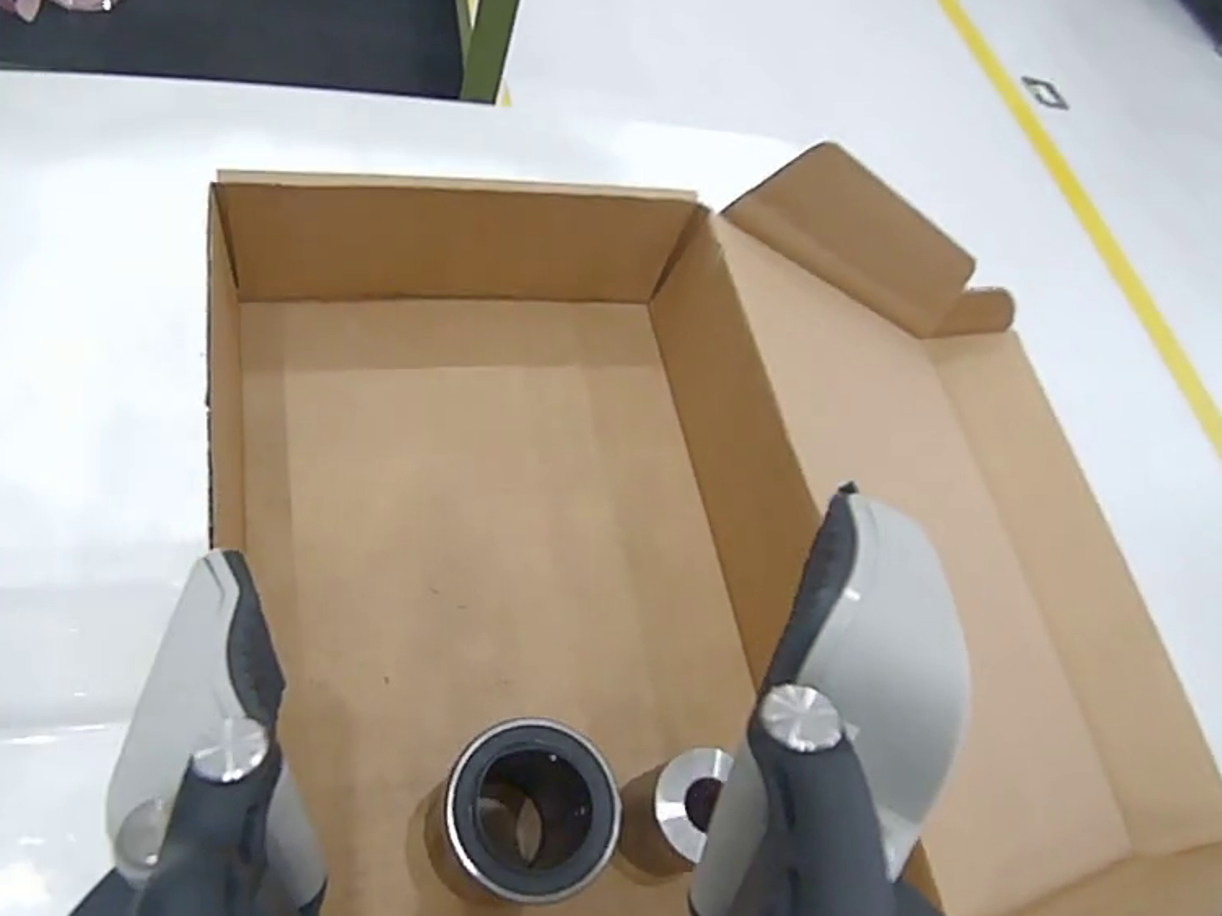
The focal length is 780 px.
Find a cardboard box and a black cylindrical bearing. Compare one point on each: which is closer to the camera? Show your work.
Cardboard box: at (531, 449), depth: about 35.5 cm
Black cylindrical bearing: at (531, 807), depth: about 26.6 cm
Compare the depths: 26.6 < 35.5
Closer to the camera: black cylindrical bearing
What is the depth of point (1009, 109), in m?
1.825
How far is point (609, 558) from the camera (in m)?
0.342
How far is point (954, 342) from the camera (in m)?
0.479
